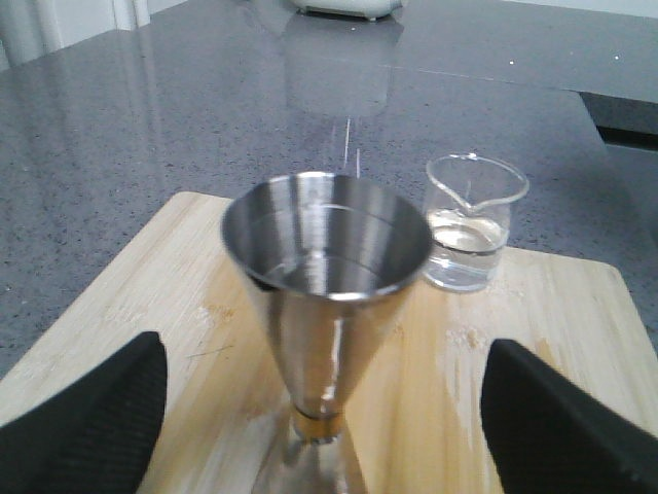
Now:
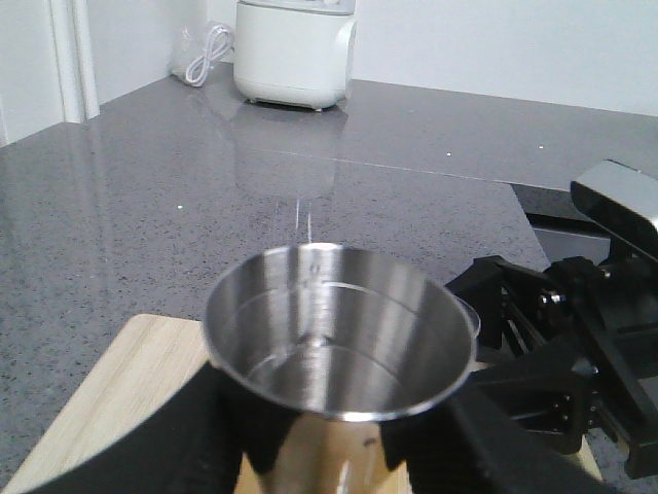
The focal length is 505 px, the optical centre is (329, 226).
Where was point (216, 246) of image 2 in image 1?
[260, 141]
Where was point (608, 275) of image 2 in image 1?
moved
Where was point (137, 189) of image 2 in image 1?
[184, 89]
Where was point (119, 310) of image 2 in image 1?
[165, 192]
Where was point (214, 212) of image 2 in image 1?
[260, 111]
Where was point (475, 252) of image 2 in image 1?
[533, 155]
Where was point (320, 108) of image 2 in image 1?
[374, 17]
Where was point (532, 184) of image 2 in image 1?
[602, 93]
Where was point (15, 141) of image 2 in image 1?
[69, 45]
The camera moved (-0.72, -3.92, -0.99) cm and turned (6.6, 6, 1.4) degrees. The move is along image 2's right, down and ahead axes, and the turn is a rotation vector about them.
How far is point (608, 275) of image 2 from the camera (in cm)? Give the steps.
In image 1: it moved, so can't triangulate
Depth by eye ≈ 25.6 cm
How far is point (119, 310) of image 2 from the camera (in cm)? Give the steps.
In image 1: (165, 192)
Lens distortion: small
Without the rotation = (165, 192) rotated by (-6.6, -6, -1.4) degrees = (104, 255)
Parallax in y = 255 − 310 = -55 px
Pixels from centre = 255 − 226 = 29 px
Depth = (focal length × move down − pixels from centre × move ahead) ÷ parallax = (505 × (-3.92) − 29 × (-0.99)) ÷ (-55) = (-1979.6 − (-28.71)) ÷ (-55) = -1950.89 ÷ (-55) = 35.5 cm
